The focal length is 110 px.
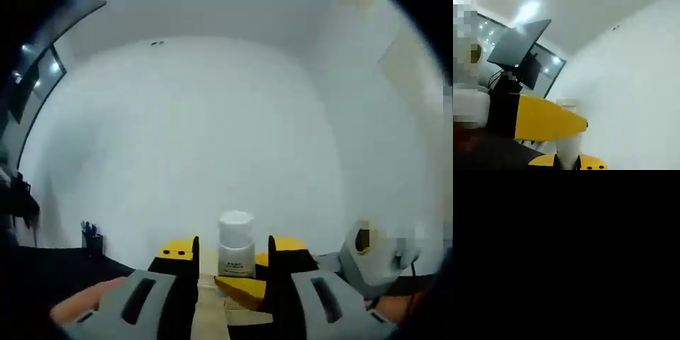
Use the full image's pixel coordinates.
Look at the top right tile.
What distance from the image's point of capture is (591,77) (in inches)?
44.66

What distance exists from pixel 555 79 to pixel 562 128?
2.615 meters

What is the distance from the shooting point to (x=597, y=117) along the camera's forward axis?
2.286 feet

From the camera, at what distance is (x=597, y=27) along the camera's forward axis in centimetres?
162.4

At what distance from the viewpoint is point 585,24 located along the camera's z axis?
1697mm

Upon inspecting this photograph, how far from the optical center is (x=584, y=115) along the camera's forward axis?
85.1cm

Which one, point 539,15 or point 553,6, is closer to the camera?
point 553,6

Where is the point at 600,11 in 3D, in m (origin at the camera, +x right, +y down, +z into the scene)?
(0.462, -1.074, 1.341)

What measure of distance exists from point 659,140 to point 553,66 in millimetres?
2622

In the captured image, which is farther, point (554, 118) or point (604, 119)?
point (604, 119)

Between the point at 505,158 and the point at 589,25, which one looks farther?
the point at 589,25

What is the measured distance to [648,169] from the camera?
0.794 feet

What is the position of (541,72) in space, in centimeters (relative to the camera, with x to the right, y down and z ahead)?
(-58.4, -29.2, 263.3)

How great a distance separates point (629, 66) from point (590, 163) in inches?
30.13

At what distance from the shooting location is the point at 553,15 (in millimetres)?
1825

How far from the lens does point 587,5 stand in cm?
136.3

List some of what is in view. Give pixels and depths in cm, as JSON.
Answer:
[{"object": "tilted black monitor", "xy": [518, 42], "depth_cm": 66.3}, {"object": "white bottle", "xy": [568, 150], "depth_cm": 8.6}]

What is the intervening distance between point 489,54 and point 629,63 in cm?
276.3
